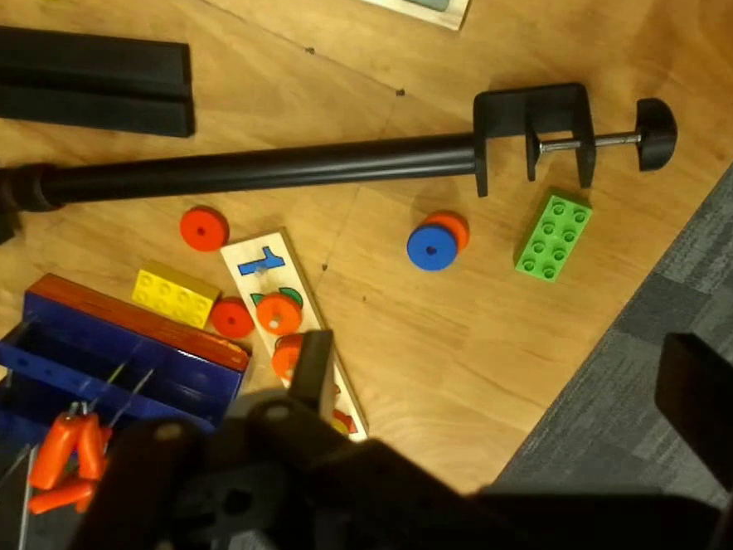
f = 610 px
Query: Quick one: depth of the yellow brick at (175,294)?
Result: 50.3 centimetres
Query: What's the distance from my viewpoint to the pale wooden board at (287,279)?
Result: 49.0 centimetres
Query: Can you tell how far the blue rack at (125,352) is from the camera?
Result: 51.9 centimetres
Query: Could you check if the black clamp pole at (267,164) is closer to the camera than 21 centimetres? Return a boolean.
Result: False
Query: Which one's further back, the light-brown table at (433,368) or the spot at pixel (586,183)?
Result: The light-brown table at (433,368)
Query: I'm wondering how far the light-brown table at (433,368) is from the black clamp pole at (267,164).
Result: 22.8 centimetres
